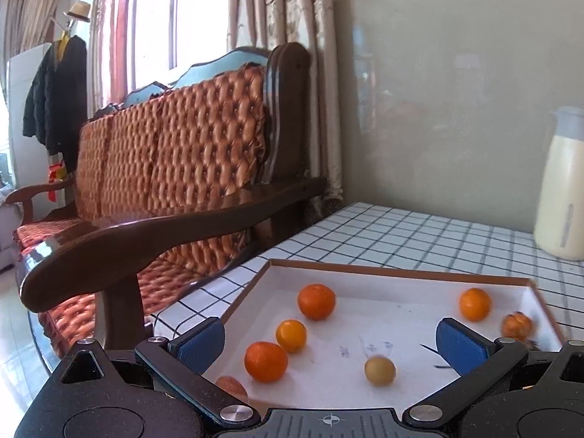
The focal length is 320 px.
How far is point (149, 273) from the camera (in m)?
0.796
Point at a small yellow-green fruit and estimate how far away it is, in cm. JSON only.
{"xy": [379, 370], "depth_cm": 26.5}
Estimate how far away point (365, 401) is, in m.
0.256
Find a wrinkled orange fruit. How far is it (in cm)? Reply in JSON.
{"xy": [516, 326], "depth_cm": 29.4}
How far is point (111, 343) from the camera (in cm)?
39.2
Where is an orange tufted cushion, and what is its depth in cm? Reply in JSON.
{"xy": [172, 169], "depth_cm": 85.8}
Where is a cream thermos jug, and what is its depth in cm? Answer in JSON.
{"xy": [575, 184], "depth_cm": 43.4}
